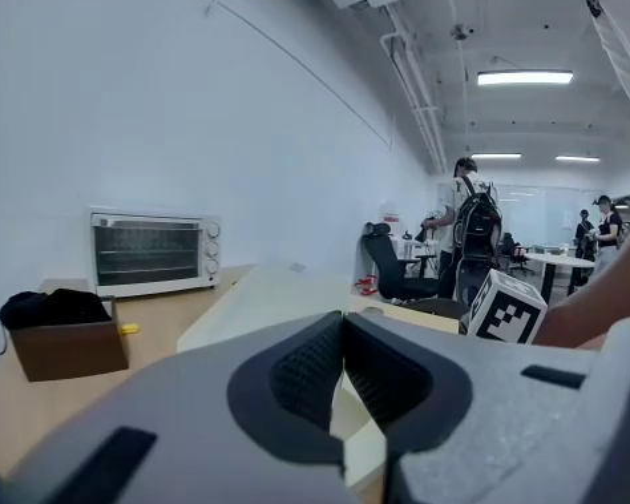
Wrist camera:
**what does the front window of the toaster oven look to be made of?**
Glass, by the look of it

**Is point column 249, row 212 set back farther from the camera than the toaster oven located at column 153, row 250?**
yes

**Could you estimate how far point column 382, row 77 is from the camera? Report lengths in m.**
1.932 m

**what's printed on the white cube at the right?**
It has a black-and-white blocky square marker, like a fiducial tag.

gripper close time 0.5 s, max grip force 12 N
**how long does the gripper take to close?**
The gripper takes 0.5 s to close.

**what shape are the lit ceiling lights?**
They're long, narrow rectangles.

